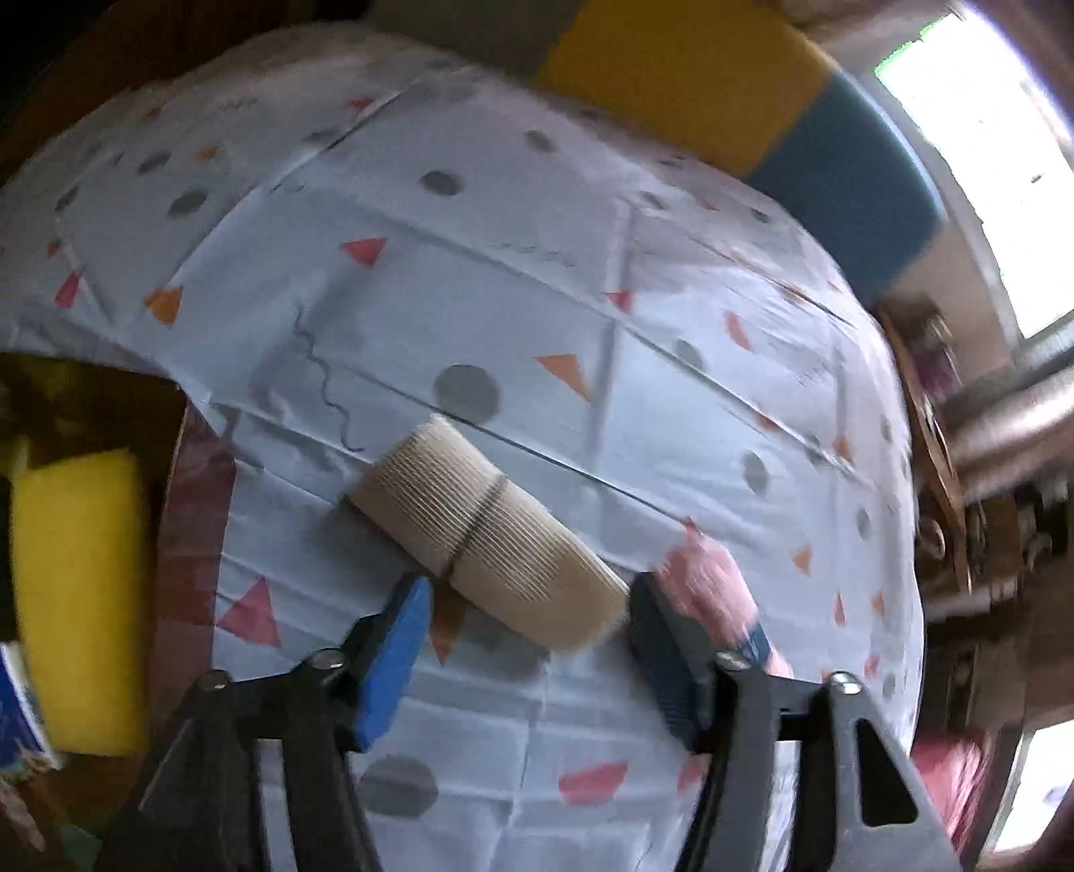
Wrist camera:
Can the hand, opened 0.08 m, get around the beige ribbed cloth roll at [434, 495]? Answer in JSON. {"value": true}
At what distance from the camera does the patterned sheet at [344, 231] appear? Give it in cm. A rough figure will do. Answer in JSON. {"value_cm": 18}
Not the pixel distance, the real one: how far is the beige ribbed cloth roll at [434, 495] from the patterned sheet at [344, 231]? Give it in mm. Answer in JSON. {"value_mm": 166}
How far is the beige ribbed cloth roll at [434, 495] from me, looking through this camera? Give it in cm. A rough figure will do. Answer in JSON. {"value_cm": 13}
